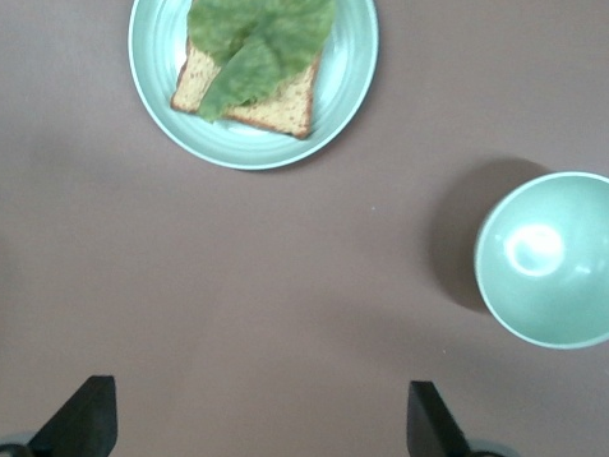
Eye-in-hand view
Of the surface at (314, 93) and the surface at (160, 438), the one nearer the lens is the surface at (314, 93).
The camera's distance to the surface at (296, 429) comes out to 18.1 inches.
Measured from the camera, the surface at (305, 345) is 17.6 inches away.
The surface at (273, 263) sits 17.2 inches from the camera.
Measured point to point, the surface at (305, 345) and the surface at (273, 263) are 3.1 inches apart.
